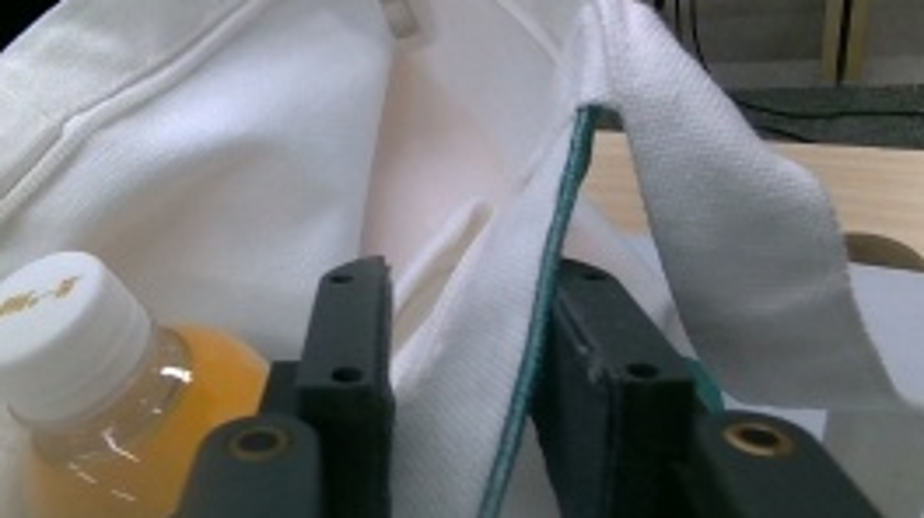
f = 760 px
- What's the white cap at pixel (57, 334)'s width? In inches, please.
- around 1 in
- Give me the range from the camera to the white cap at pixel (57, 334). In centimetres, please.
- around 14 cm
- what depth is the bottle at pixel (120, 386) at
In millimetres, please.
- around 146 mm
